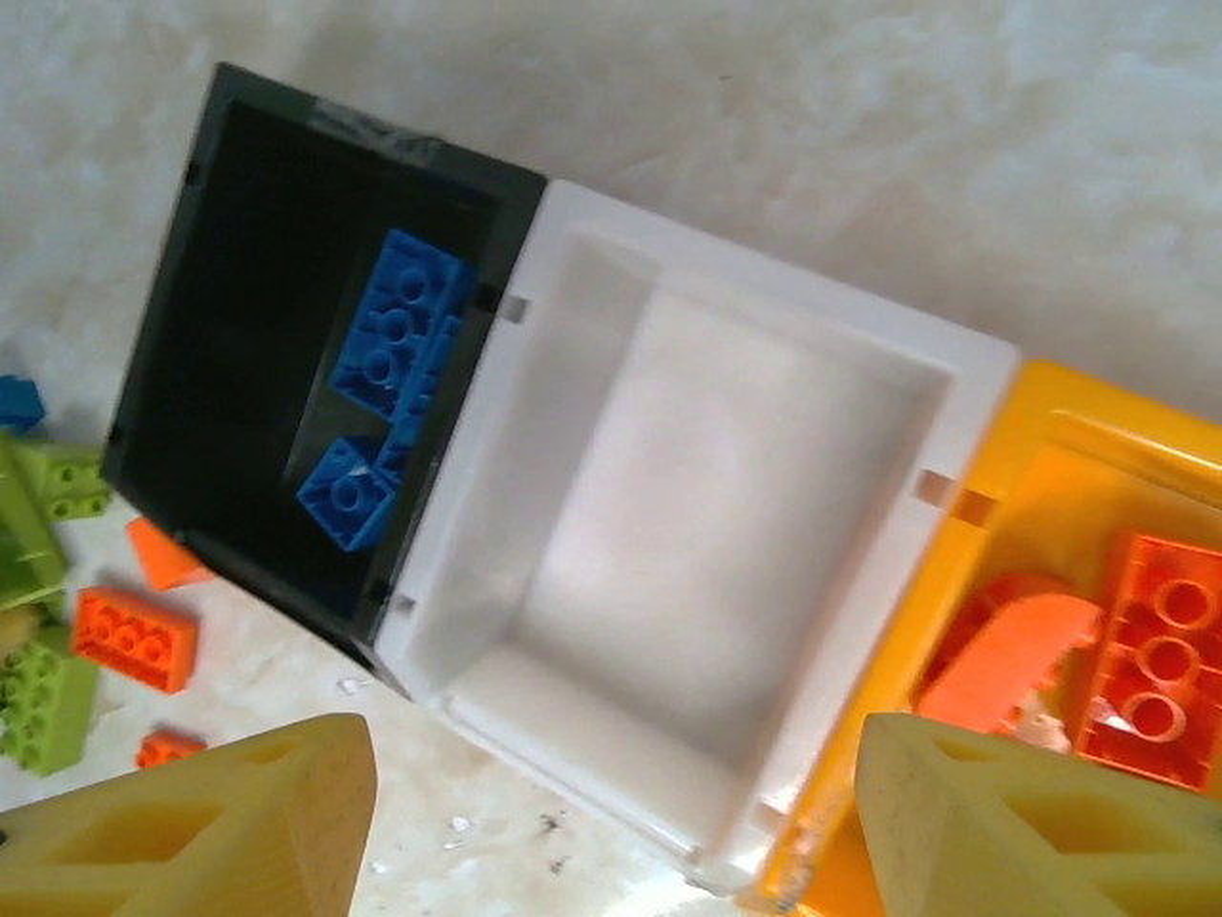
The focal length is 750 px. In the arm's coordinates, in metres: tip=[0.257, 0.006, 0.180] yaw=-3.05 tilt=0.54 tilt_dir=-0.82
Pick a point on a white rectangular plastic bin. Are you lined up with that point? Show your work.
White rectangular plastic bin: pixel (764, 480)
Spot straight below the gripper: (787, 558)
Gap right in the picture ≈ -0.008 m
Gap up in the picture ≈ 0.027 m
Picture right, in the arm's axes = (cos(yaw), sin(yaw)) = (cos(-3.05), sin(-3.05)) = (-0.996, -0.091)
Picture up, in the arm's axes = (-sin(yaw), cos(yaw)) = (0.091, -0.996)
Move = gap right * picture right + gap up * picture up = -0.008 * (-0.996, -0.091) + 0.027 * (0.091, -0.996) = (0.010, -0.026) m
Target = tip + move = (0.257, 0.006) + (0.010, -0.026) = (0.267, -0.020) m
Length of the move = sqrt(0.010^2 + (-0.026)^2) = 0.028 m
Lined up (within 0.02 m)? 0.028 >= 0.02, so no
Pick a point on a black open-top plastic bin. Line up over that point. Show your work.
Black open-top plastic bin: pixel (251, 268)
Spot straight below the gripper: (787, 558)
Gap right in the picture ≈ -0.167 m
Gap up in the picture ≈ 0.097 m
Picture right, in the arm's axes = (cos(yaw), sin(yaw)) = (cos(-3.05), sin(-3.05)) = (-0.996, -0.091)
Picture up, in the arm's axes = (-sin(yaw), cos(yaw)) = (0.091, -0.996)
Move = gap right * picture right + gap up * picture up = -0.167 * (-0.996, -0.091) + 0.097 * (0.091, -0.996) = (0.175, -0.081) m
Target = tip + move = (0.257, 0.006) + (0.175, -0.081) = (0.432, -0.075) m
Length of the move = sqrt(0.175^2 + (-0.081)^2) = 0.193 m
Already lined up (within 0.02 m)? 0.193 >= 0.02, so no
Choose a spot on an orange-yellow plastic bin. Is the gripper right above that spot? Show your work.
Orange-yellow plastic bin: pixel (1098, 480)
Spot straight below the gripper: (787, 558)
Gap right in the picture ≈ 0.091 m
Gap up in the picture ≈ 0.028 m
Picture right, in the arm's axes = (cos(yaw), sin(yaw)) = (cos(-3.05), sin(-3.05)) = (-0.996, -0.091)
Picture up, in the arm's axes = (-sin(yaw), cos(yaw)) = (0.091, -0.996)
Move = gap right * picture right + gap up * picture up = 0.091 * (-0.996, -0.091) + 0.028 * (0.091, -0.996) = (-0.088, -0.036) m
Target = tip + move = (0.257, 0.006) + (-0.088, -0.036) = (0.169, -0.030) m
Length of the move = sqrt((-0.088)^2 + (-0.036)^2) = 0.095 m
Lined up (within 0.02 m)? 0.095 >= 0.02, so no
